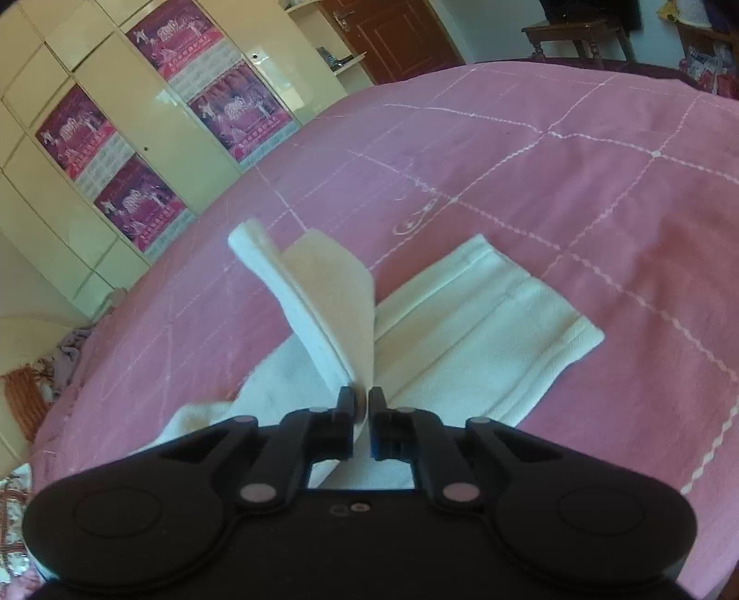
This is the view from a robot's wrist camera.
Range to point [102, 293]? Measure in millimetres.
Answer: Estimated at 1757 mm.
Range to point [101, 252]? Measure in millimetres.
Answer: Estimated at 1638 mm.
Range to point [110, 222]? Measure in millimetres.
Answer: Estimated at 1582 mm.
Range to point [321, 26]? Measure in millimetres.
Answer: Estimated at 1774 mm.
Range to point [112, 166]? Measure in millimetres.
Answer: Estimated at 1430 mm.
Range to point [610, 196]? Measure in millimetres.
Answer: Estimated at 212 mm.
